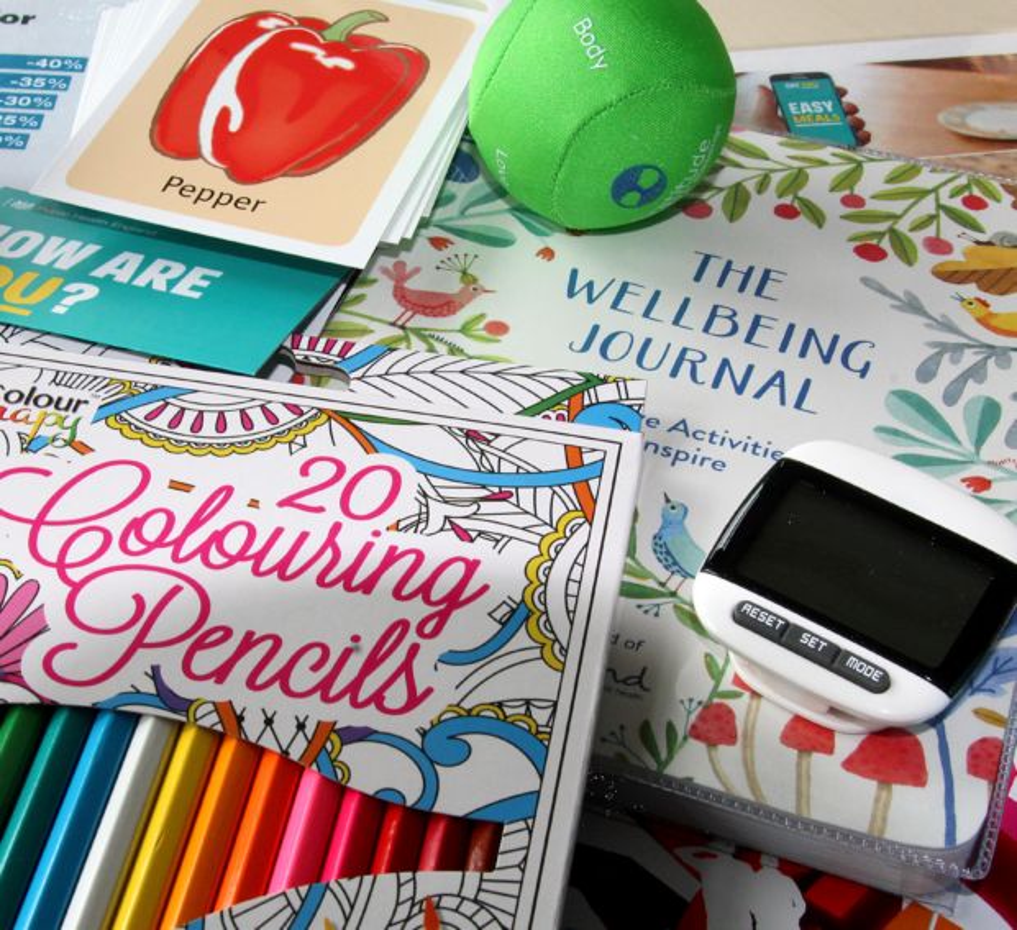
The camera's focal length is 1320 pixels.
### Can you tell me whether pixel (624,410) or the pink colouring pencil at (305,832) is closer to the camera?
The pink colouring pencil at (305,832)

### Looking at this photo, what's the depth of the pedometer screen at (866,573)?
244 mm

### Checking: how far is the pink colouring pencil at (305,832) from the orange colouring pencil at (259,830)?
8 mm

